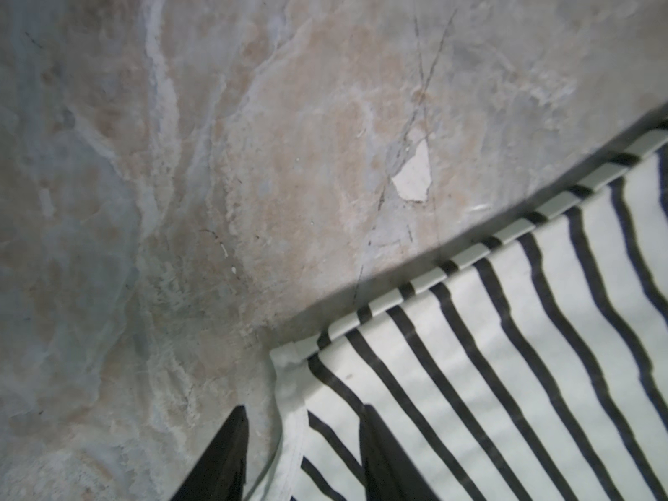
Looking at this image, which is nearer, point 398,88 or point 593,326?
point 398,88

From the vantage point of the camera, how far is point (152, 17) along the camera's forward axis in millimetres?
94

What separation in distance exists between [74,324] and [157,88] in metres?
0.099

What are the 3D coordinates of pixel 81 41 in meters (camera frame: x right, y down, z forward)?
(-0.090, -0.070, 0.093)

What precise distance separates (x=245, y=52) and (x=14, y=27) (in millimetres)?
82

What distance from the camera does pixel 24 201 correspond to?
99 millimetres

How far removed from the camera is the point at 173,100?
100mm

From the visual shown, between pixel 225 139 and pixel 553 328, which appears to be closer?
pixel 225 139

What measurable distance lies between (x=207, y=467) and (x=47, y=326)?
10.8 centimetres

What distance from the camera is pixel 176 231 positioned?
109 millimetres

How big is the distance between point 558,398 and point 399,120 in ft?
0.458

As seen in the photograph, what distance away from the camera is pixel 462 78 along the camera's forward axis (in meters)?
0.112

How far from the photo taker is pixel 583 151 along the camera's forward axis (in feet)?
0.401

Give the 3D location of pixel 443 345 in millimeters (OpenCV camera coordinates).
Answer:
(48, 40, 131)

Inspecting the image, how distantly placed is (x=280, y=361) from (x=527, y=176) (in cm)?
12.5

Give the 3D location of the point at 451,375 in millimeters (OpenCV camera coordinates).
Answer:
(53, 54, 135)

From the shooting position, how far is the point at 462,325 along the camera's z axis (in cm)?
13.0

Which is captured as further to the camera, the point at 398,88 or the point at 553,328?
the point at 553,328

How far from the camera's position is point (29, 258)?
10.3 cm

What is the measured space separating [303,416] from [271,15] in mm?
155

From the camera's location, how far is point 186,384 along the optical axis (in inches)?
4.77
